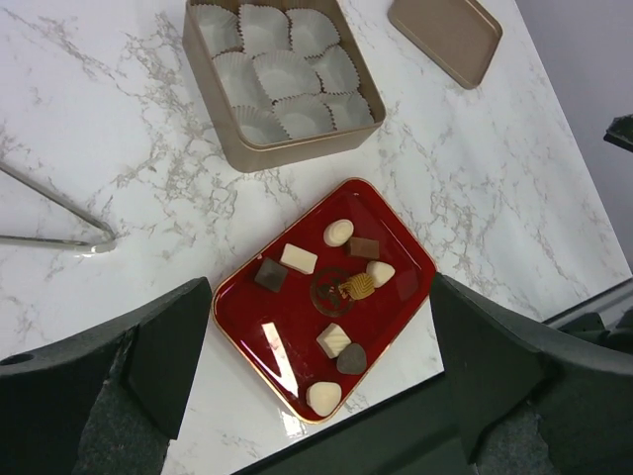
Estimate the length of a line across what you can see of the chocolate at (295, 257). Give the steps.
True size ≈ 3.6 cm
Edges: (282, 252), (314, 266)
Size in the image = sqrt((314 - 282)^2 + (266 - 252)^2) = 35 px
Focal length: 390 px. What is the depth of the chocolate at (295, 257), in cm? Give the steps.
Distance from the camera = focal length * true size / size in the image = 390 * 3.6 / 35 = 40.1 cm
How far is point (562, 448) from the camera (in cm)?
6.9
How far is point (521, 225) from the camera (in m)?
0.581
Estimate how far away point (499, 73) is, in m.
0.661
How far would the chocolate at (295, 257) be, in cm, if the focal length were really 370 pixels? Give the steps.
Distance from the camera = focal length * true size / size in the image = 370 * 3.6 / 35 = 38.1 cm
